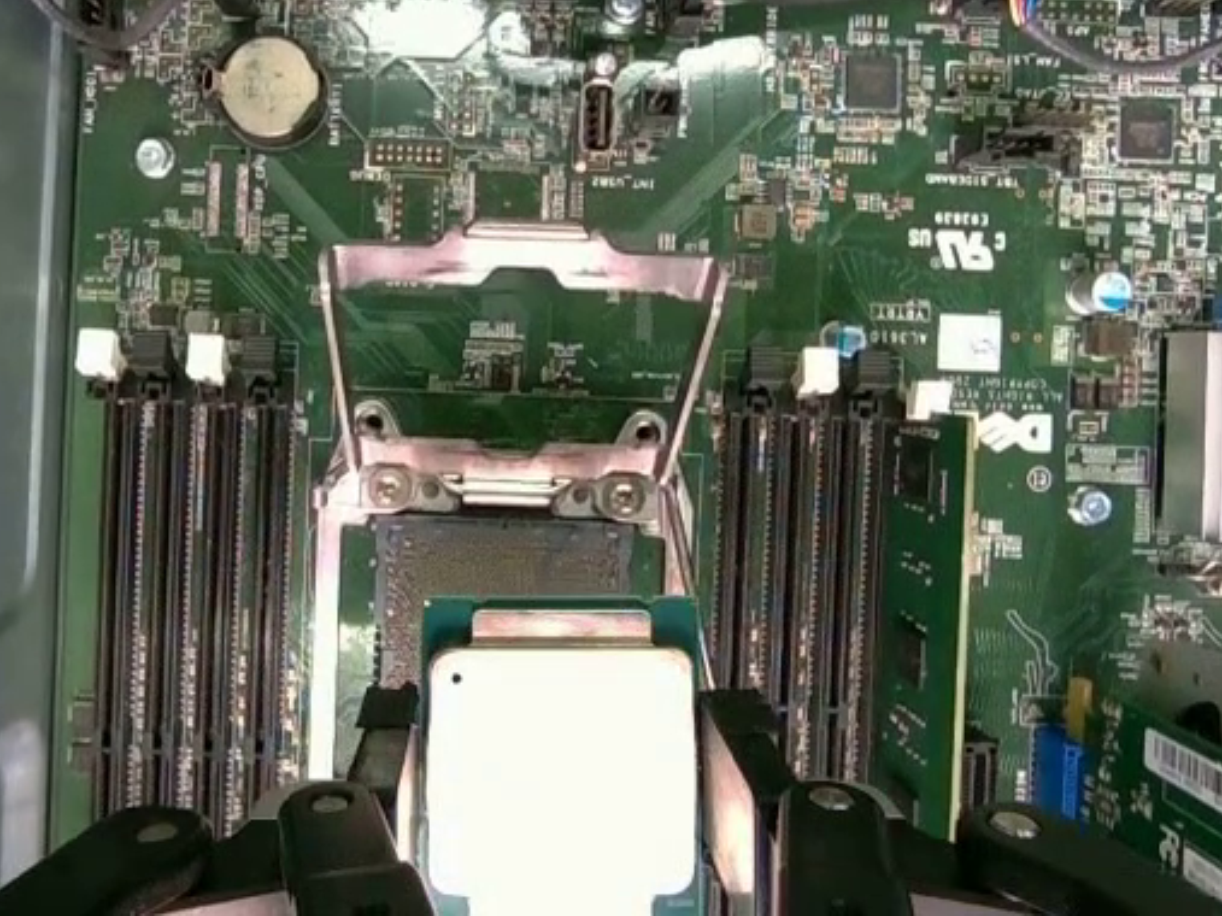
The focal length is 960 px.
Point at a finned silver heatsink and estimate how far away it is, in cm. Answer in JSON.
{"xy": [1215, 451], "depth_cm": 18.2}
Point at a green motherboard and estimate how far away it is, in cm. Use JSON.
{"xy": [900, 194], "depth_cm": 19.4}
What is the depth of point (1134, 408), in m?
0.194
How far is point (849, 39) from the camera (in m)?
0.194
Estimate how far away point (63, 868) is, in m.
0.094
